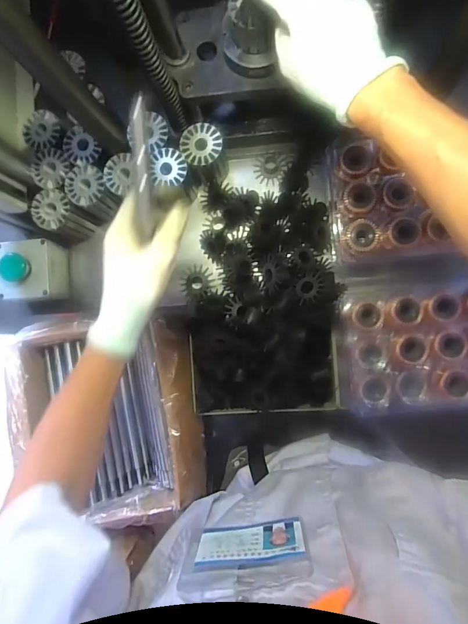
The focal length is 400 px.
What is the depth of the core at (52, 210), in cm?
53.5
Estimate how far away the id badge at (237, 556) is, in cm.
33.1
